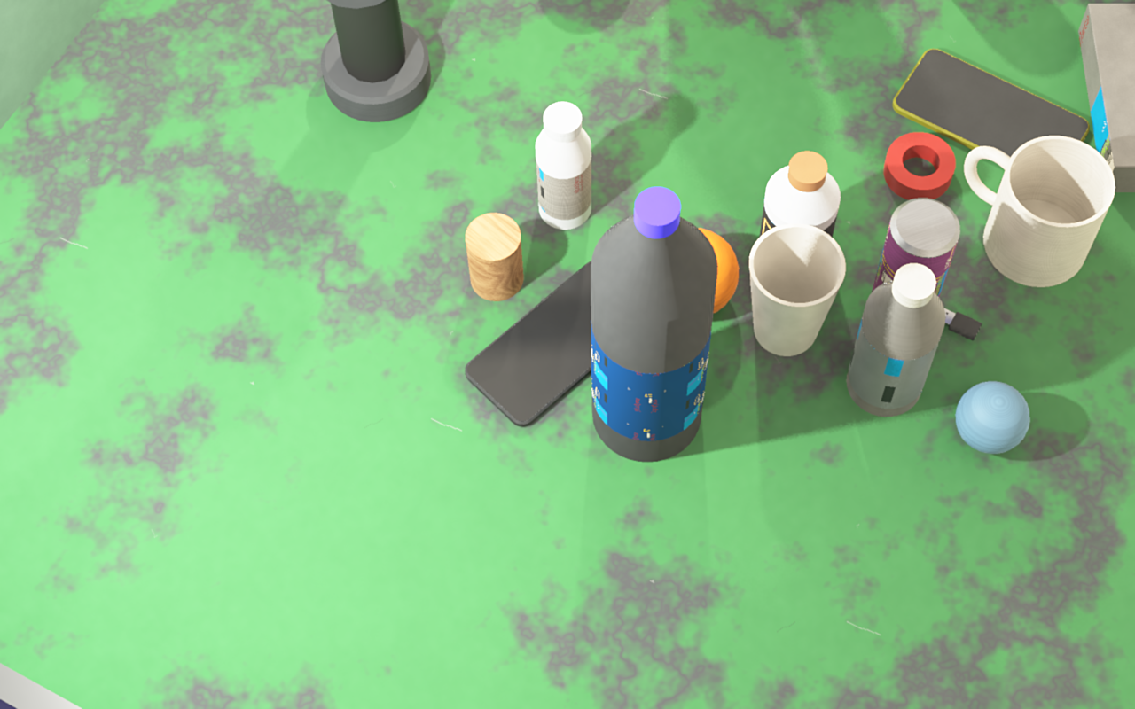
Where along the depth axis is the USB stick at column 962, row 324, counting from the camera?
a: 0.59 metres
b: 1.51 metres
c: 0.94 metres
b

Where along the depth axis is the ball at column 992, row 417, counting from the camera?
a: 2.51 metres
b: 1.42 metres
c: 0.81 metres
d: 0.46 metres
b

Where along the depth axis is the phone at column 539, row 354, counting from the camera?
a: 5.16 metres
b: 1.51 metres
c: 2.79 metres
b

Where along the depth axis is the spot at pixel column 533, row 19, counting from the camera?
a: 1.67 metres
b: 3.28 metres
a

Where along the depth axis is the spot at pixel column 956, row 680, counting from the camera?
a: 0.89 metres
b: 1.38 metres
b

Where along the depth axis is the spot at pixel column 281, row 259, counting from the camera?
a: 1.56 metres
b: 0.73 metres
a

Now determine: the spot at pixel column 692, row 307 or the spot at pixel column 497, row 289, which is farther from the camera?
a: the spot at pixel column 497, row 289
b: the spot at pixel column 692, row 307
a

